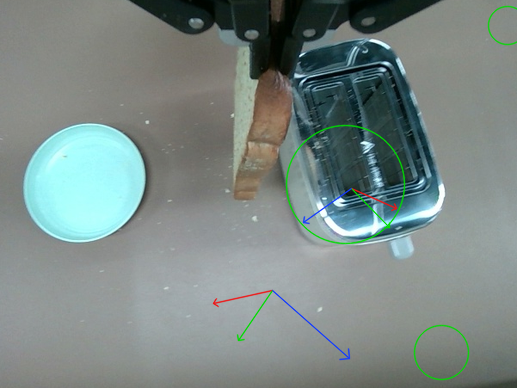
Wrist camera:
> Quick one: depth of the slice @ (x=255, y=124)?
14.9 centimeters
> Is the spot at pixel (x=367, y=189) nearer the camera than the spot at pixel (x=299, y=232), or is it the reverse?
the spot at pixel (x=367, y=189)
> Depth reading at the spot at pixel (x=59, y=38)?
59.6 centimeters
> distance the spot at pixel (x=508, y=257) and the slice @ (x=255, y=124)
58.9 centimeters
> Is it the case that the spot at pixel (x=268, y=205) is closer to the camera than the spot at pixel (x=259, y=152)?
nope
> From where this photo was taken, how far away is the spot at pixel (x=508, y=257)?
55.0 centimeters
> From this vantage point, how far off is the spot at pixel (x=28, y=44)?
59.3 centimeters
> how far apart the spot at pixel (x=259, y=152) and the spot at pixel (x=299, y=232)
40.0 centimeters
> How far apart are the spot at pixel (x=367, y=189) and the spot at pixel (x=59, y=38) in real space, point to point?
60.5 centimeters
